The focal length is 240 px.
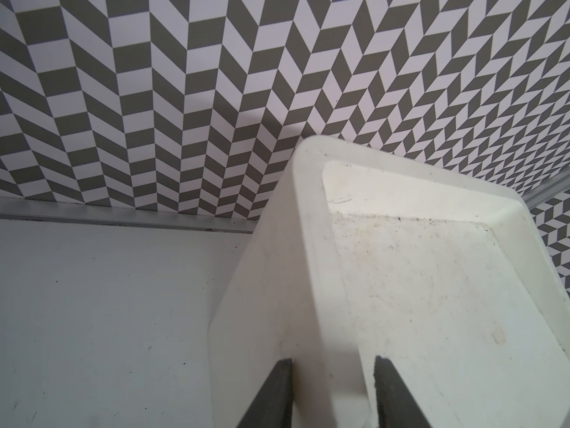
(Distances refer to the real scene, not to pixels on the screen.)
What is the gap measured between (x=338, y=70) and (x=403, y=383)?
260 mm

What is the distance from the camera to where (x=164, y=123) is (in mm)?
276

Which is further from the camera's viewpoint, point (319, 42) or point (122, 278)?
point (122, 278)

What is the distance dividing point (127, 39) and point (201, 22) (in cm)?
5.8

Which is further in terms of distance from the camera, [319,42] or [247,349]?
[319,42]

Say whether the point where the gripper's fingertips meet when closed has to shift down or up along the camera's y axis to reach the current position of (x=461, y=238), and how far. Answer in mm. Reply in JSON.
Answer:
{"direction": "up", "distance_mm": 35}

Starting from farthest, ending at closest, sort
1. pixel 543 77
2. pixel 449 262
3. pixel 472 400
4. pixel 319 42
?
pixel 543 77, pixel 319 42, pixel 449 262, pixel 472 400

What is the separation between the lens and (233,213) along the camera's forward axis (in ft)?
1.36

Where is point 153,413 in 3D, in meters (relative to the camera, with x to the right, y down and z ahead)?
(-0.131, 0.189, 0.255)

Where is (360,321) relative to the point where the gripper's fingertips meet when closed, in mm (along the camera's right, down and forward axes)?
(27, 0, 32)

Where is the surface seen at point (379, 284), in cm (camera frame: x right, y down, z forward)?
(5.9, 4.1, 14.0)

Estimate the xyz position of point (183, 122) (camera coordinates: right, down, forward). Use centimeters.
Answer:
(-10.4, -8.9, 27.8)

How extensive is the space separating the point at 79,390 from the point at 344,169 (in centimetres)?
31.0

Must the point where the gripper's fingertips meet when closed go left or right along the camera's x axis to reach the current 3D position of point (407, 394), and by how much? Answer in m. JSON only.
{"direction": "right", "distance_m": 0.021}

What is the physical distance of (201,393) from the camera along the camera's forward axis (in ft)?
0.90

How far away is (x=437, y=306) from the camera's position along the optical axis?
0.15 m

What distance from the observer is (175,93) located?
0.829 feet

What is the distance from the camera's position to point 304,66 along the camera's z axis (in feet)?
0.79

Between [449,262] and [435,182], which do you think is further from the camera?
[449,262]

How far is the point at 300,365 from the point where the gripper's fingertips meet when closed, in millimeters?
10

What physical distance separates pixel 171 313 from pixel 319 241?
0.904ft

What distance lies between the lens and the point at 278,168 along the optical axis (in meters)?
0.35

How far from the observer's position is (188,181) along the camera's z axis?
0.34 metres

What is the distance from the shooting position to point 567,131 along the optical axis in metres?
0.36

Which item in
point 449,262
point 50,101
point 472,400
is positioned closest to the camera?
point 472,400

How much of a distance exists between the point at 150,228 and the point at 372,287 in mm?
320

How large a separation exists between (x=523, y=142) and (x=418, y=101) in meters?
0.27
